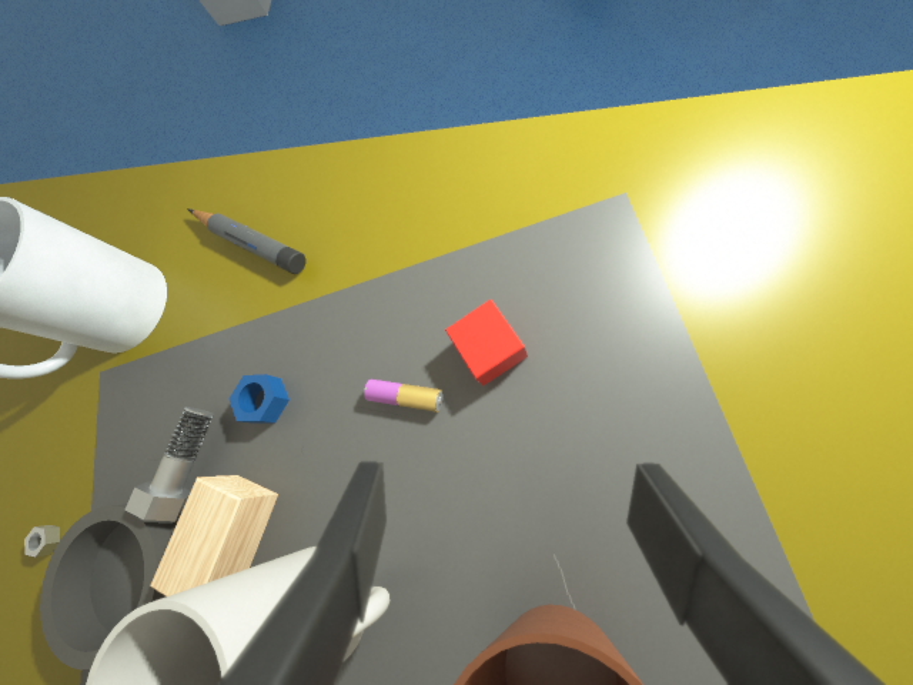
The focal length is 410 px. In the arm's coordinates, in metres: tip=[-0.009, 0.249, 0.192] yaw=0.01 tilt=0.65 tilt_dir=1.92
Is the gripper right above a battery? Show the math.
Battery: pixel (404, 394)
Spot straight below the gripper: (542, 471)
Error right in the image ~ -0.084 m
Error up in the image ~ 0.046 m
Image right, in the arm's axes = (cos(yaw), sin(yaw)) = (cos(0.01), sin(0.01)) = (1.000, 0.010)
Image up, in the arm's axes = (-sin(yaw), cos(yaw)) = (-0.010, 1.000)
Move = error right * image right + error up * image up = -0.084 * (1.000, 0.010) + 0.046 * (-0.010, 1.000) = (-0.084, 0.045) m
New position = tip + move = (-0.009, 0.249) + (-0.084, 0.045) = (-0.093, 0.294) m
Length of the move = sqrt((-0.084)**2 + 0.045**2) = 0.095 m
Lined up (within 0.02 m)? 0.095 >= 0.02, so no
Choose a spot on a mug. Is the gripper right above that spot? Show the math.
Mug: pixel (220, 614)
Spot straight below the gripper: (542, 471)
Error right in the image ~ -0.123 m
Error up in the image ~ -0.053 m
Image right, in the arm's axes = (cos(yaw), sin(yaw)) = (cos(0.01), sin(0.01)) = (1.000, 0.010)
Image up, in the arm's axes = (-sin(yaw), cos(yaw)) = (-0.010, 1.000)
Move = error right * image right + error up * image up = -0.123 * (1.000, 0.010) + (-0.053) * (-0.010, 1.000) = (-0.122, -0.054) m
New position = tip + move = (-0.009, 0.249) + (-0.122, -0.054) = (-0.131, 0.195) m
Length of the move = sqrt((-0.122)**2 + (-0.054)**2) = 0.133 m
Lined up (within 0.02 m)? 0.133 >= 0.02, so no
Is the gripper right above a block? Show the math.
Block: pixel (487, 343)
Spot straight below the gripper: (542, 471)
Error right in the image ~ -0.027 m
Error up in the image ~ 0.073 m
Image right, in the arm's axes = (cos(yaw), sin(yaw)) = (cos(0.01), sin(0.01)) = (1.000, 0.010)
Image up, in the arm's axes = (-sin(yaw), cos(yaw)) = (-0.010, 1.000)
Move = error right * image right + error up * image up = -0.027 * (1.000, 0.010) + 0.073 * (-0.010, 1.000) = (-0.028, 0.073) m
New position = tip + move = (-0.009, 0.249) + (-0.028, 0.073) = (-0.037, 0.322) m
Length of the move = sqrt((-0.028)**2 + 0.073**2) = 0.078 m
Lined up (within 0.02 m)? 0.078 >= 0.02, so no
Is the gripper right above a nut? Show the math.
Nut: pixel (250, 394)
Spot straight below the gripper: (542, 471)
Error right in the image ~ -0.205 m
Error up in the image ~ 0.050 m
Image right, in the arm's axes = (cos(yaw), sin(yaw)) = (cos(0.01), sin(0.01)) = (1.000, 0.010)
Image up, in the arm's axes = (-sin(yaw), cos(yaw)) = (-0.010, 1.000)
Move = error right * image right + error up * image up = -0.205 * (1.000, 0.010) + 0.050 * (-0.010, 1.000) = (-0.205, 0.048) m
New position = tip + move = (-0.009, 0.249) + (-0.205, 0.048) = (-0.214, 0.297) m
Length of the move = sqrt((-0.205)**2 + 0.048**2) = 0.211 m
Lined up (within 0.02 m)? 0.211 >= 0.02, so no
